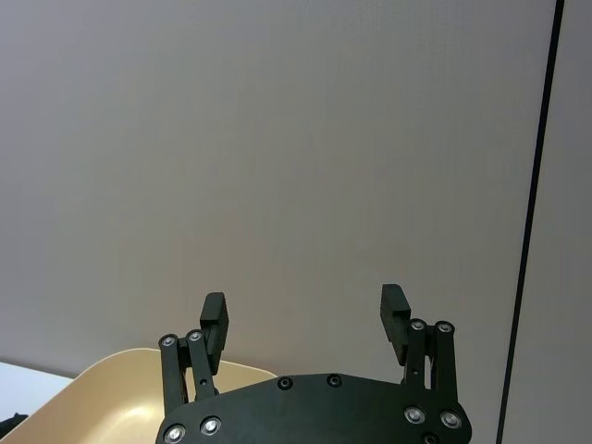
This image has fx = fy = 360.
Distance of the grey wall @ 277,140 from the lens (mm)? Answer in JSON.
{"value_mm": 314}

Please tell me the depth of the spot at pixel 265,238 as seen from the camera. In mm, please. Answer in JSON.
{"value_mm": 351}

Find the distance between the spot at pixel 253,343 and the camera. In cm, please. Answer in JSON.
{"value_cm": 39.8}

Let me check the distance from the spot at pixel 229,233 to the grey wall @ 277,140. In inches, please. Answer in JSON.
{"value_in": 4.2}

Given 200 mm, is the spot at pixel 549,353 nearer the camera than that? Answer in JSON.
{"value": false}

